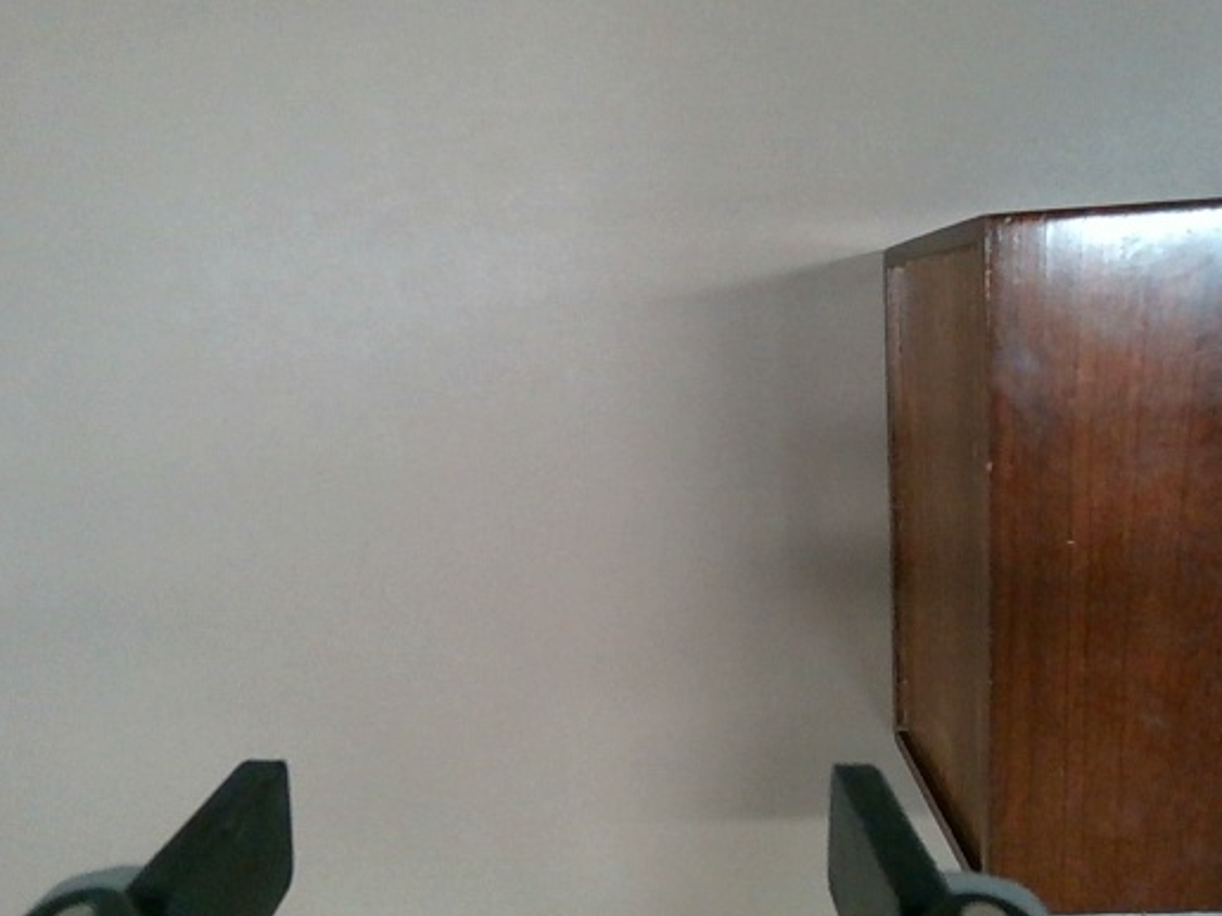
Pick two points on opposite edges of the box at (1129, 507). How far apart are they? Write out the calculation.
Real span ~ 33.7 cm
Edges: (1126, 207), (1134, 910)
Span in pixels = sqrt((1134 - 1126)**2 + (910 - 207)**2) = 703 px
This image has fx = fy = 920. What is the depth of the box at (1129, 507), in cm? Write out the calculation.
Depth = focal length * real span / span in pixels = 920 * 33.7 / 703 = 44.1 cm
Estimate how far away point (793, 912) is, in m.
0.691
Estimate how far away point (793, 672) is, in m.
0.664
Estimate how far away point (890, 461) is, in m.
0.628
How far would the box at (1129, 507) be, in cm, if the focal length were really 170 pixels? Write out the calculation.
Depth = focal length * real span / span in pixels = 170 * 33.7 / 703 = 8.1 cm
